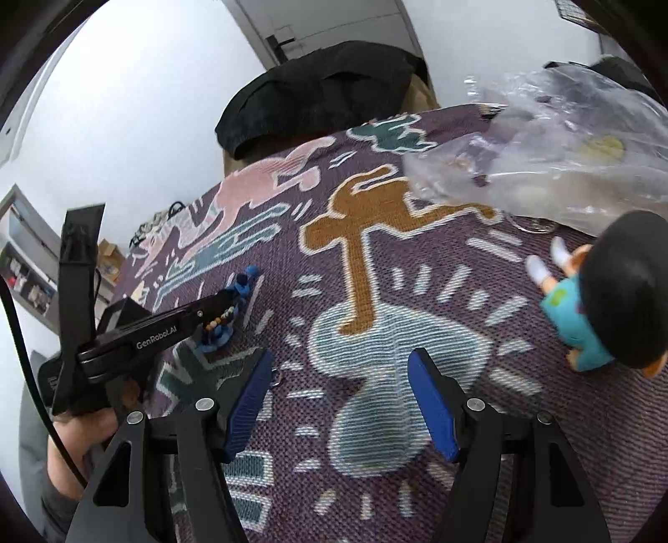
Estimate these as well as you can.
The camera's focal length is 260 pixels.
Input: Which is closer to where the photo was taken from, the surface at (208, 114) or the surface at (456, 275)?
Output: Weighing the surface at (208, 114) against the surface at (456, 275) for camera distance, the nearer is the surface at (456, 275).
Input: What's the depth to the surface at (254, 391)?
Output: Looking through the camera, the surface at (254, 391) is about 9.3 cm away.
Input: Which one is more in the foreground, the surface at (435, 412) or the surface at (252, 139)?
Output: Of the surface at (435, 412) and the surface at (252, 139), the camera is closer to the surface at (435, 412).
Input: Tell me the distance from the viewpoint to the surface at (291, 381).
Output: The camera sees the surface at (291, 381) at a depth of 16.1 cm.
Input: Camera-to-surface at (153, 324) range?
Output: The camera sees the surface at (153, 324) at a depth of 12.4 cm.
